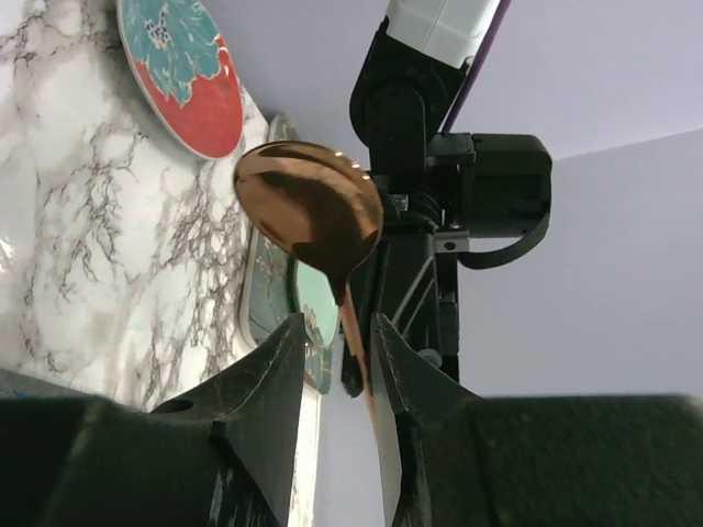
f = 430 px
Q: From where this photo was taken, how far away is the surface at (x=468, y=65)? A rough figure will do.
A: 0.24 m
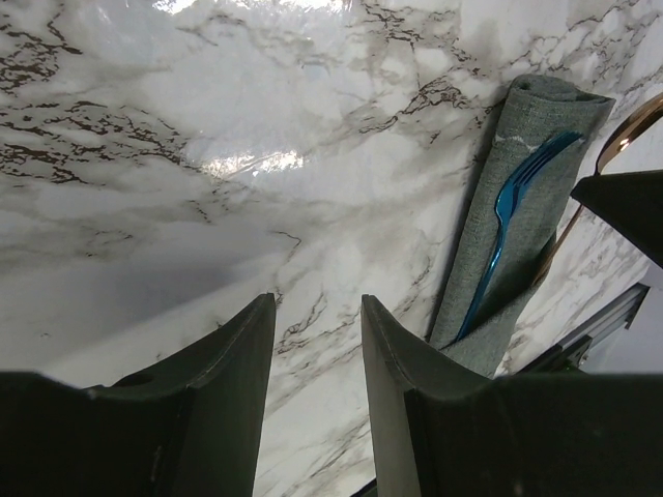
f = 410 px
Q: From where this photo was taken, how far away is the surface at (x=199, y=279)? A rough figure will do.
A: 0.15 m
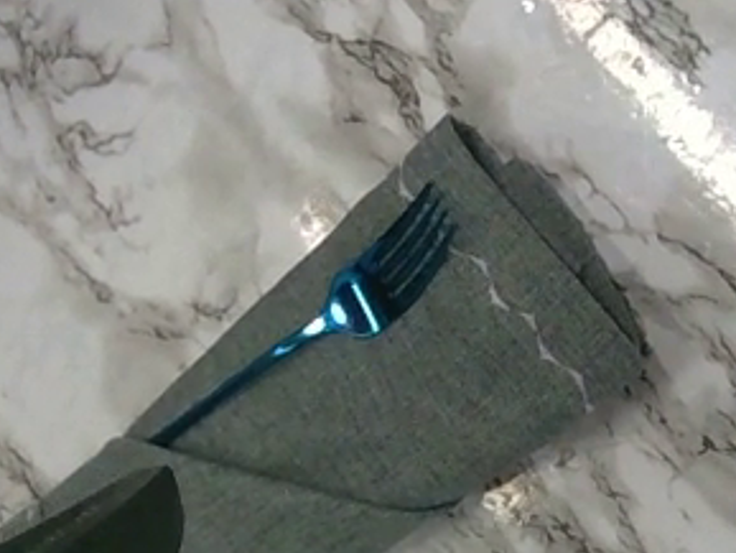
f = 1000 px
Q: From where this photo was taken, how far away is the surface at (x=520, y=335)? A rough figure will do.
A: 0.28 m
